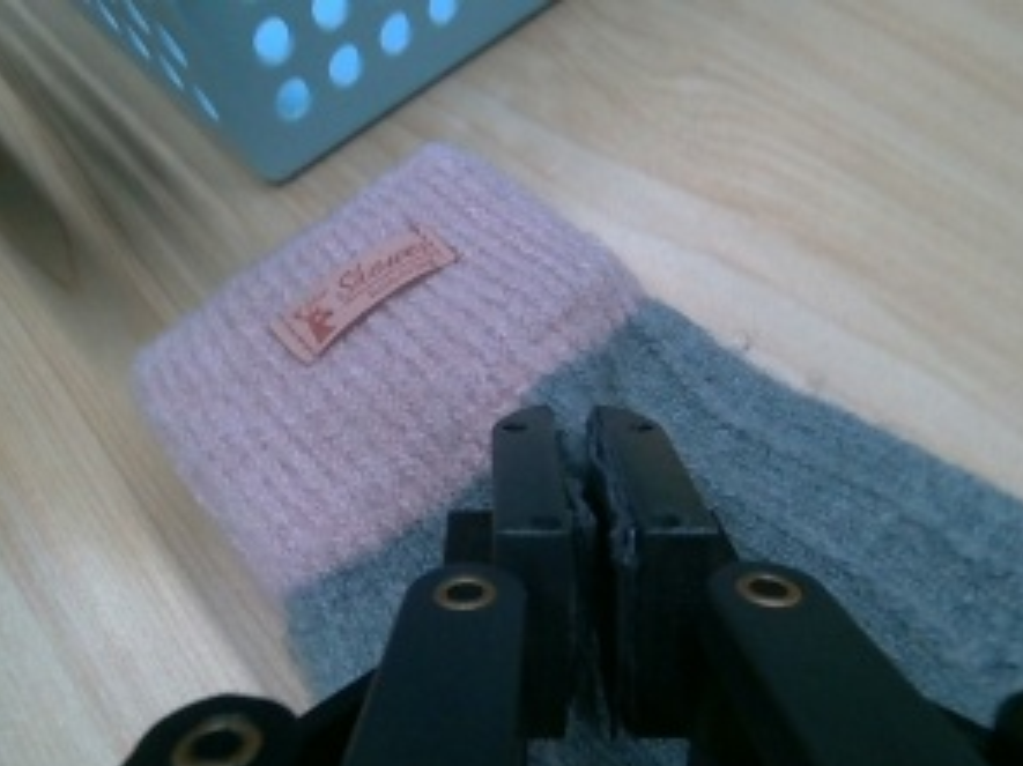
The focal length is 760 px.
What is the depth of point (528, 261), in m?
0.144
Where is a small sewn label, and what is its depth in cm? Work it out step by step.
Pixel: (355, 289)
Endpoints: (284, 342), (434, 236)
Apparent span = sqrt((434 - 284)^2 + (342 - 236)^2) = 184 px
Physical span ≈ 3.6 cm
Distance = focal length * physical span / apparent span = 760 * 3.6 / 184 = 14.9 cm
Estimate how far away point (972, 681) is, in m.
0.110
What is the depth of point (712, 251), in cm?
17.6
